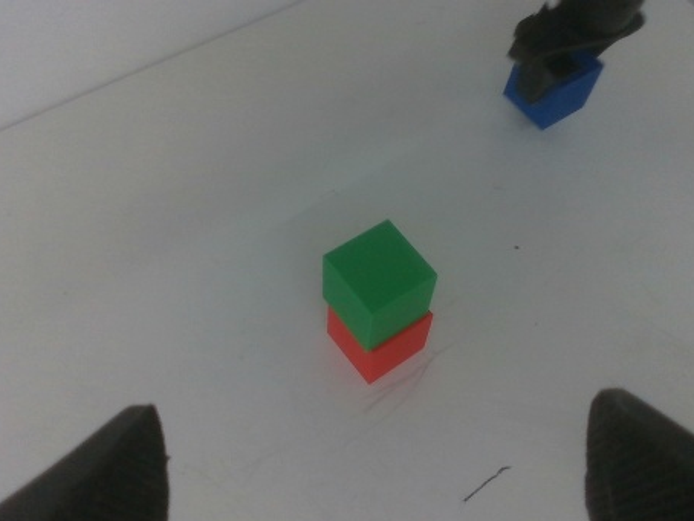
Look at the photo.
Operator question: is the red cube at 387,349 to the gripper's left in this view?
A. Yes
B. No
B
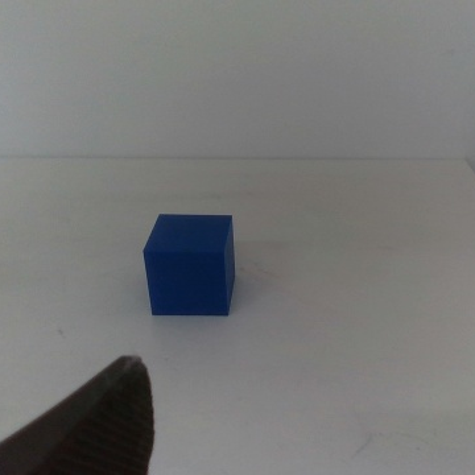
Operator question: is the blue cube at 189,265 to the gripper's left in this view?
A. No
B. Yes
B
